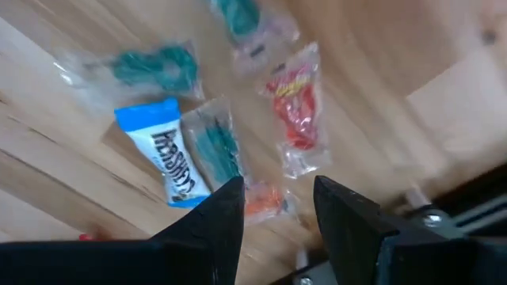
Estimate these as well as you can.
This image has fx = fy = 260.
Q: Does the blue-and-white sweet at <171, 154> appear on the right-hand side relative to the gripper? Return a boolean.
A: False
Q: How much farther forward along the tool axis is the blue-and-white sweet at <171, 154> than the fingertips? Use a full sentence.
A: Ignoring sideways offset, the blue-and-white sweet at <171, 154> is ahead of the fingertips along the approach axis by 0.045 m.
